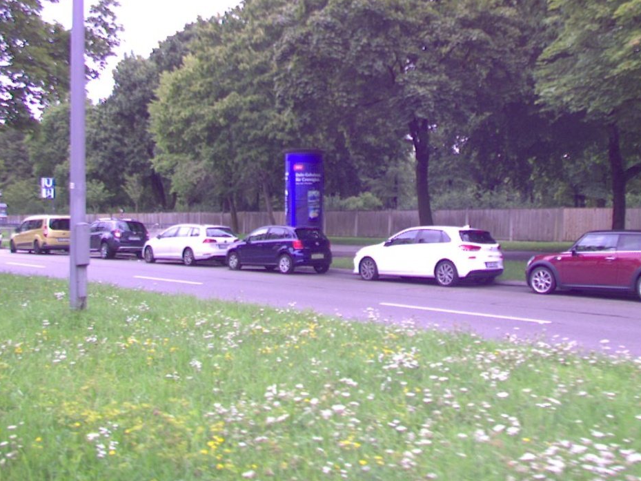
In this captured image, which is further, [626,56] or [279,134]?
[279,134]

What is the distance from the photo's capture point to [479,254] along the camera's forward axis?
16223 mm

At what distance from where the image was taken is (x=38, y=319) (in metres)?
8.13

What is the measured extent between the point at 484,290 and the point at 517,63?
6384mm

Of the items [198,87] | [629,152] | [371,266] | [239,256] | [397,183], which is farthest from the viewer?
[397,183]

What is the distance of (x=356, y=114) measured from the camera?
22167 mm

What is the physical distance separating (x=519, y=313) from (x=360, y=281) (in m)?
8.33

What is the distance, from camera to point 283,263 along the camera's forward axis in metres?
20.8

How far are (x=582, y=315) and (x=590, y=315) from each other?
21 cm

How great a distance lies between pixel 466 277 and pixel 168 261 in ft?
42.9

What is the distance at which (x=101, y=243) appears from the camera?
29843 mm

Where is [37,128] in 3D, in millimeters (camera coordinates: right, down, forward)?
(-4897, -1911, 12588)

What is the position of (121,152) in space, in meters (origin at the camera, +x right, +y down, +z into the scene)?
(-20.01, -8.70, 72.09)

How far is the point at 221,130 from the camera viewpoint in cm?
3257

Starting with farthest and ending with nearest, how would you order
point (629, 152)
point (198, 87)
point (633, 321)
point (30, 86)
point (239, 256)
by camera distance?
point (198, 87)
point (629, 152)
point (239, 256)
point (30, 86)
point (633, 321)

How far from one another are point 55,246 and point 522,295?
25008mm

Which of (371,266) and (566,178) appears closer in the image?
(371,266)

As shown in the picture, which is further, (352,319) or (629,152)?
(629,152)

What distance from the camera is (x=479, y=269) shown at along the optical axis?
16.2m

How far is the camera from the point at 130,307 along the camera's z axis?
1022 cm

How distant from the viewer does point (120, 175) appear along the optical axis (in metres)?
74.1

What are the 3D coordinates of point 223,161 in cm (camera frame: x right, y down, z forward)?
(-495, -401, 3628)

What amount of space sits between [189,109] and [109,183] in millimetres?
52103
